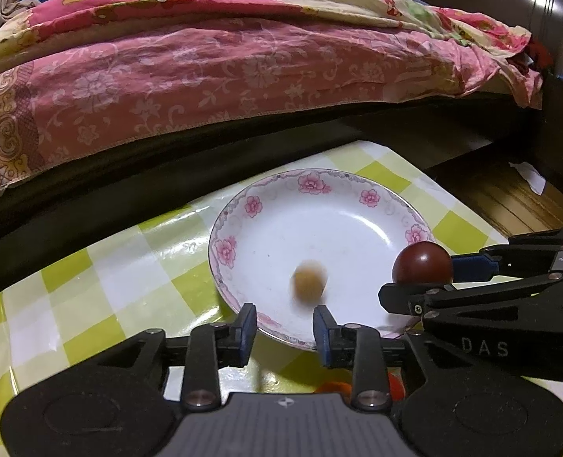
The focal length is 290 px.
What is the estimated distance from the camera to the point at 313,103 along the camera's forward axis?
312 millimetres

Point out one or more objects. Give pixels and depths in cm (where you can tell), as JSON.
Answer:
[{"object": "small tan-brown round fruit", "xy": [310, 283], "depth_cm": 19.3}, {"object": "orange-red fruit", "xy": [336, 388]}, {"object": "wooden plank floor", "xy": [510, 201], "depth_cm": 76.1}, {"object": "pink floral quilt", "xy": [204, 76], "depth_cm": 23.3}, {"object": "glossy green-and-white chequered oilcloth", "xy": [98, 281], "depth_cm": 20.9}]

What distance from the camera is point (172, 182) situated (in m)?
0.263

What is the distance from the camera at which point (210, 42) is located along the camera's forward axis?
0.230 meters

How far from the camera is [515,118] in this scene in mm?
737

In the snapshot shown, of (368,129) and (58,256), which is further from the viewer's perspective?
(368,129)

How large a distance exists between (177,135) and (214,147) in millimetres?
39

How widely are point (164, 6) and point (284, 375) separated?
329 millimetres

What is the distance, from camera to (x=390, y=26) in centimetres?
35.2

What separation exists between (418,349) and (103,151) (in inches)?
10.71

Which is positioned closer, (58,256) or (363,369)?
(363,369)

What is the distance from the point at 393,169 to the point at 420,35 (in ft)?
0.940

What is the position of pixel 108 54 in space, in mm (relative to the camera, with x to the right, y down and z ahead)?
(-151, -155, 190)

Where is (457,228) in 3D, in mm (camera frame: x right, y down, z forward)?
(185, -2, 269)

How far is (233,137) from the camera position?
0.915 ft

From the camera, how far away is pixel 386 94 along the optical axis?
1.147 feet

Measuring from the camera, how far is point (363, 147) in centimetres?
35.6

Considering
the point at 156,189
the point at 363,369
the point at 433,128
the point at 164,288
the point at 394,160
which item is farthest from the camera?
the point at 433,128
